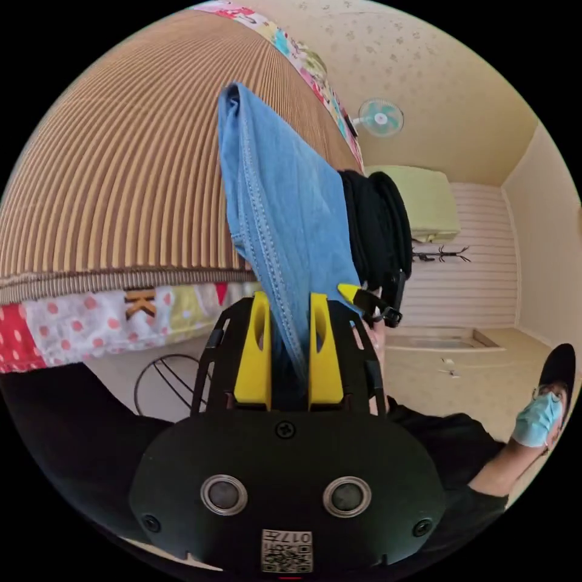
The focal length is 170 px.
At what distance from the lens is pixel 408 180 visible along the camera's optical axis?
58.93 inches

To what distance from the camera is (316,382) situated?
68 millimetres

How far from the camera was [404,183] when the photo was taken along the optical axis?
60.12 inches

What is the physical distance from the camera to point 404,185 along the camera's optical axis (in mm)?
1533

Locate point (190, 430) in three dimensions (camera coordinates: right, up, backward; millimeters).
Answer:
(-35, -45, -41)

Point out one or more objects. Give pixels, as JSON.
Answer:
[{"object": "striped woven mat", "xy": [120, 151]}, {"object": "blue jeans", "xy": [285, 213]}]

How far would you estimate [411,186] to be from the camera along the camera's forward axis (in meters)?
1.496

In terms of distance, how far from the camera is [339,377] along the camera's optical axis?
0.069m

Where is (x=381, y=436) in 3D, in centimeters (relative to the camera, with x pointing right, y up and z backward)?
(3.0, -4.7, -4.1)

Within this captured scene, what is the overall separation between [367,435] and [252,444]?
3.8cm

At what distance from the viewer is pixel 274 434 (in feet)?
0.144

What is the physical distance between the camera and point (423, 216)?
1.523 m
